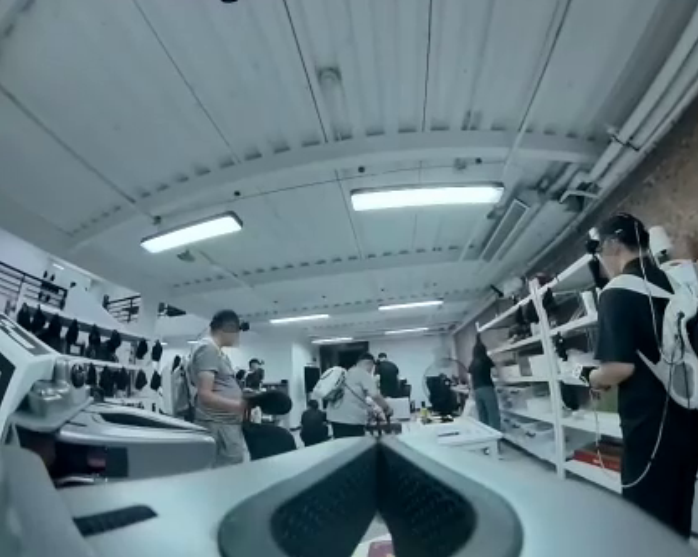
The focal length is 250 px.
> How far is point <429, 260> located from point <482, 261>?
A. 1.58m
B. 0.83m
B
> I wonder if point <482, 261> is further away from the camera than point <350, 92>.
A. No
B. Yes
B
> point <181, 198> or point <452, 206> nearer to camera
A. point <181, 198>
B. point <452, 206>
A
